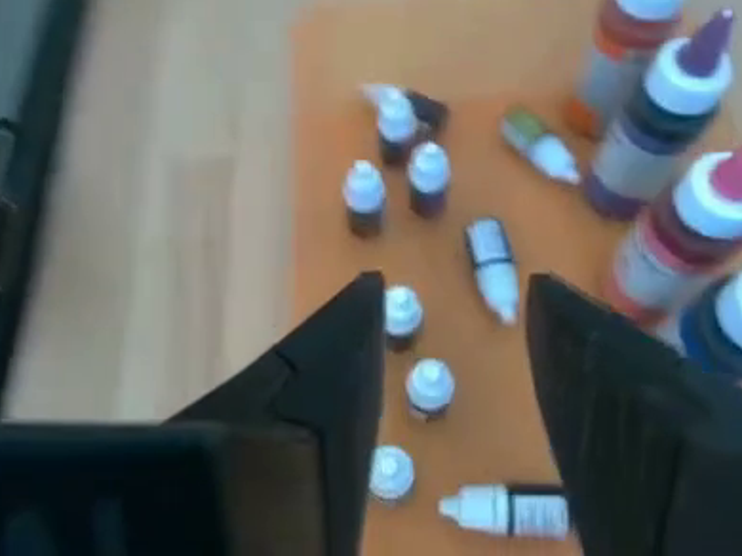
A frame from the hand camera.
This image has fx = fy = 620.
Please estimate the fingertips' distance from the small dark food coloring bottle seen at (362, 185).
(A) 164 centimetres
(B) 37 centimetres
(C) 78 centimetres
(D) 18 centimetres

D

How far must the end effector move forward until its tips are level with the small white-capped bottle seen at (429, 381)?
(A) 19 centimetres
(B) 11 centimetres

B

